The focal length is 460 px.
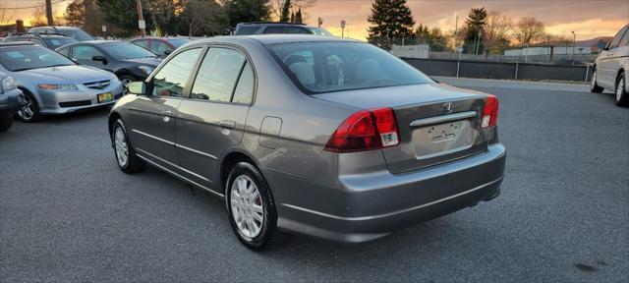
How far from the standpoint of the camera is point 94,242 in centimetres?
358

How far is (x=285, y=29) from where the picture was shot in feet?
42.9

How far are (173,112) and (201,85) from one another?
17.4 inches

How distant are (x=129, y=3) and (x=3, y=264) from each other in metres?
55.1

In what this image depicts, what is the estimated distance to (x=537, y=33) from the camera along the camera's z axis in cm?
7525

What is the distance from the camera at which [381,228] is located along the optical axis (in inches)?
107

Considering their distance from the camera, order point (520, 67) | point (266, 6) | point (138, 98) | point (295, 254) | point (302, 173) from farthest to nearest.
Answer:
point (266, 6) → point (520, 67) → point (138, 98) → point (295, 254) → point (302, 173)

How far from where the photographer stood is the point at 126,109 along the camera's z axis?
5.02 metres

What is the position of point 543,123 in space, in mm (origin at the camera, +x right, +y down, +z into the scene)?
(4043, -320, 8141)

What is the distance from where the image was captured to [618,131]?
24.3 ft

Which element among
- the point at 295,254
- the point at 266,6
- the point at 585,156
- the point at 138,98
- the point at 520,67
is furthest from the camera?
the point at 266,6

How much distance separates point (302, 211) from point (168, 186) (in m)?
2.52

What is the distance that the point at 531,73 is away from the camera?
1855 cm

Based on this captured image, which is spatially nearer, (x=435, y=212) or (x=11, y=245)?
(x=435, y=212)

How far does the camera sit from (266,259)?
3244mm

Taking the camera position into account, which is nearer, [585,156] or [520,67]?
[585,156]

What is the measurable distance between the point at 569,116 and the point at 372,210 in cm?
766

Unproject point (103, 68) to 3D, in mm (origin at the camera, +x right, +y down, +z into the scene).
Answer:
(-5114, -1776, 11211)

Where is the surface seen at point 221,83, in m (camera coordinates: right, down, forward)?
(-0.73, -0.46, 3.65)

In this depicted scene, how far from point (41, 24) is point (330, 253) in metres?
74.3

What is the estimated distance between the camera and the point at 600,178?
4.96m

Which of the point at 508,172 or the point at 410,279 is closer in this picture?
the point at 410,279

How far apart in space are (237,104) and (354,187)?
4.01 ft
